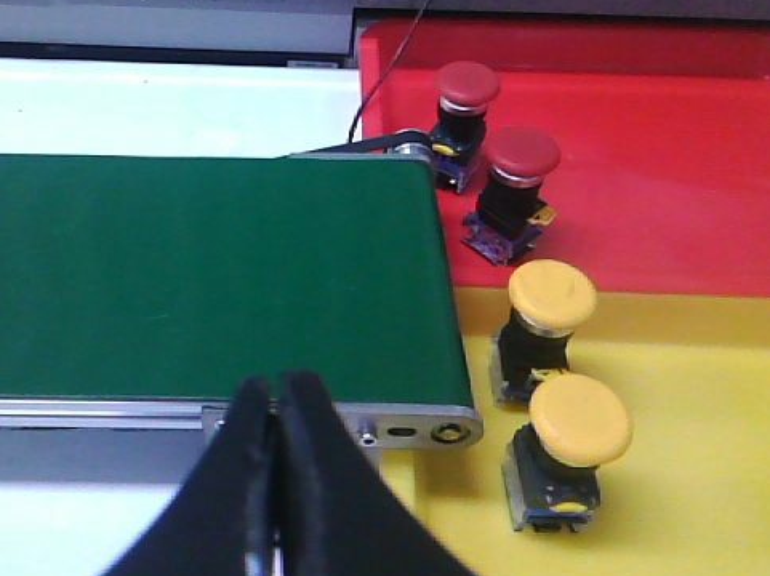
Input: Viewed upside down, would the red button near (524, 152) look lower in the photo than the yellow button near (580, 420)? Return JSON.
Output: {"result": "yes"}
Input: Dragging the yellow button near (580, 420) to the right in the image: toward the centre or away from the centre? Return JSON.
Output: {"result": "away from the centre"}
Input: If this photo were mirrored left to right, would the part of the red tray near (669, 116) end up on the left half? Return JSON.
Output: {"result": "yes"}
